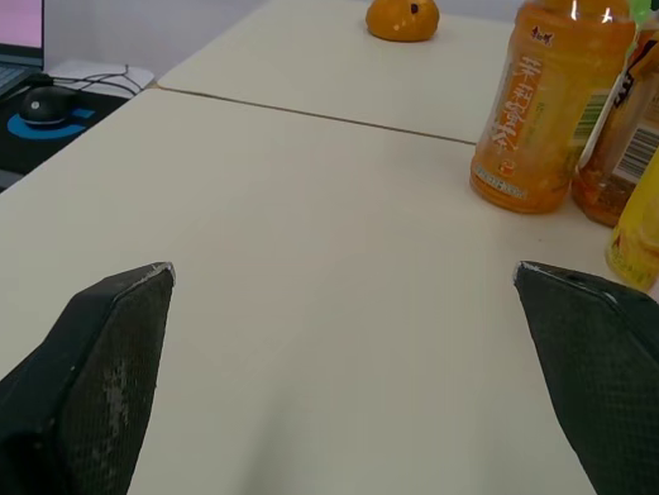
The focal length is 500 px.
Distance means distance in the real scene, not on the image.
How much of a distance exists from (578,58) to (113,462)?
0.275m

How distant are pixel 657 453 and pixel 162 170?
11.96 inches

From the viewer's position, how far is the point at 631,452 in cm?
7.1

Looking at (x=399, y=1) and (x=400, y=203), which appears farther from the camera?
(x=399, y=1)

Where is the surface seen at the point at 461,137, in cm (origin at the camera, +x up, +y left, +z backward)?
(8.6, -10.3, -39.3)

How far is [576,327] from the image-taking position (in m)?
0.084

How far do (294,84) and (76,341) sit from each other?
0.413 meters

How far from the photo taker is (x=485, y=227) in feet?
1.000

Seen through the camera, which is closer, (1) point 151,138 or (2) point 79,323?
(2) point 79,323

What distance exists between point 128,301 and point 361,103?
0.378 metres

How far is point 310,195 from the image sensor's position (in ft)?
1.019

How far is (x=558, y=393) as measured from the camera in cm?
9.0

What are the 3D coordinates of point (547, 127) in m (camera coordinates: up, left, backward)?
(0.067, -0.121, -0.281)

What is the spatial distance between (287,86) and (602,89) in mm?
257

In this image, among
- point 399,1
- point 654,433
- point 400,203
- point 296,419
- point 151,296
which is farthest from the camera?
point 399,1

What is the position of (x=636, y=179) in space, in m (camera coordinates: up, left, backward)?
(0.039, -0.177, -0.293)

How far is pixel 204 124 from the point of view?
372 millimetres

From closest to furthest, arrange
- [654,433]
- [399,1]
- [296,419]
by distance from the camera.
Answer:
[654,433] → [296,419] → [399,1]

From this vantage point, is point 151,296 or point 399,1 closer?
point 151,296

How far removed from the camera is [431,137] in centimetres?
38.9

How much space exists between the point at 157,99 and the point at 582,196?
324mm

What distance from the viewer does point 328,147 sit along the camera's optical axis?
361mm

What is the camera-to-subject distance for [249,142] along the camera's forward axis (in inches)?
14.00
